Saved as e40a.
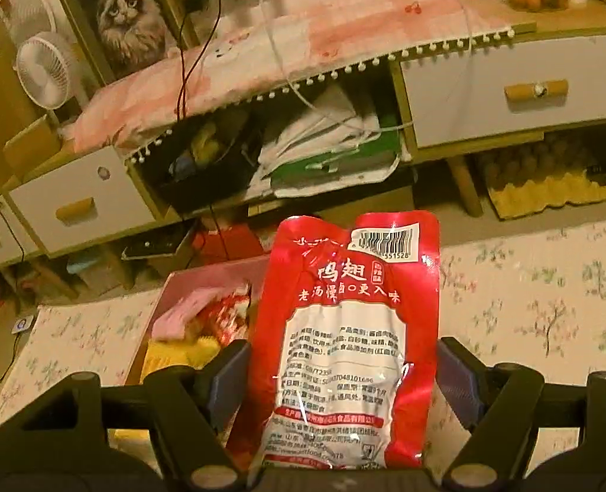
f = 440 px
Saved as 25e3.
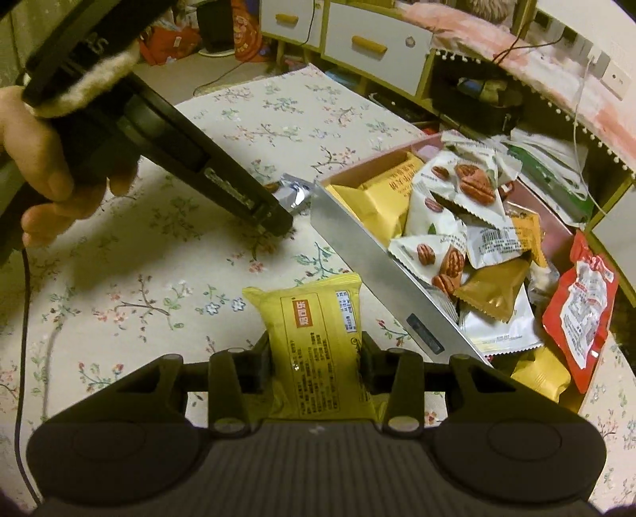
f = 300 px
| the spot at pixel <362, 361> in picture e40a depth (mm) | 124 |
